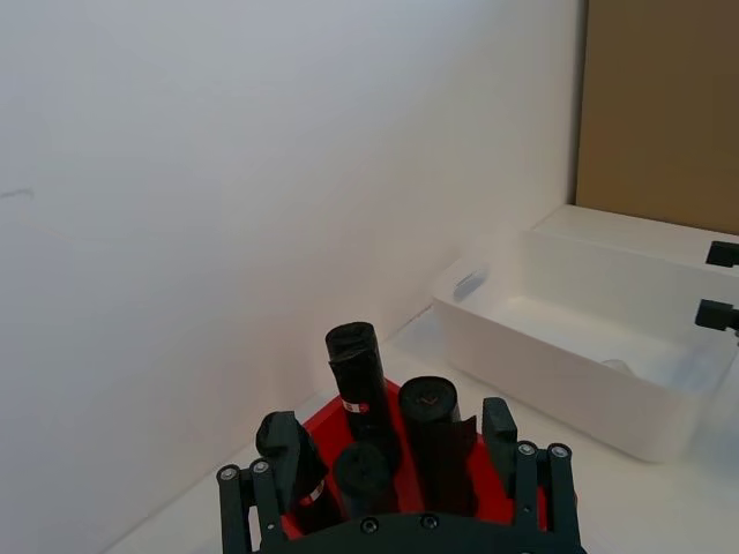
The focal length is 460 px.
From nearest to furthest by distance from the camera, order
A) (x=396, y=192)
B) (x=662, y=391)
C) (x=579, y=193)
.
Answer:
(x=662, y=391), (x=396, y=192), (x=579, y=193)

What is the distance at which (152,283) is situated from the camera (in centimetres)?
41.3

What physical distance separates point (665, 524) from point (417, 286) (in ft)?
1.29

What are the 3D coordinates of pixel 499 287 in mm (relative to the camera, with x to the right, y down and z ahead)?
(183, 25, 654)

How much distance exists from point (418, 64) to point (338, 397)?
15.98 inches

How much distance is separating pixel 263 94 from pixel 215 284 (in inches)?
7.56

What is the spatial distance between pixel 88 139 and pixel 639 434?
0.54 m

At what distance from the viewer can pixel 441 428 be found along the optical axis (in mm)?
327

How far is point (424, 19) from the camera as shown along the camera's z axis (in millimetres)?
541

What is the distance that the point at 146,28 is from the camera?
35.5cm

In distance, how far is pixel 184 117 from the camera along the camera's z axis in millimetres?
392

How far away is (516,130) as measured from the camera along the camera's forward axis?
28.94 inches

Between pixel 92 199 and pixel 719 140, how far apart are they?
84.3cm

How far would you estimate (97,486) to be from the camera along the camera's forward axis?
1.402ft

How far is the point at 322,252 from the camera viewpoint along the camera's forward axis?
53.7cm

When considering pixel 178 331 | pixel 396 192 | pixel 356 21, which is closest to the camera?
pixel 178 331

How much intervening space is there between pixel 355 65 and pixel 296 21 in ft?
0.27

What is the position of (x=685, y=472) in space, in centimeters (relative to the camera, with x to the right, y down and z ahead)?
(29.7, 19.1, 42.6)

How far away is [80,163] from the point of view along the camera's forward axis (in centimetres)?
35.1

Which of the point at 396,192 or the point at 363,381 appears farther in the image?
the point at 396,192

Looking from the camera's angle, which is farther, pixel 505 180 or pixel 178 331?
pixel 505 180

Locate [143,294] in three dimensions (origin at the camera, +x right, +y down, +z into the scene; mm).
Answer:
(-206, 22, 410)

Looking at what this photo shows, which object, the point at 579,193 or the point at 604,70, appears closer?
the point at 604,70
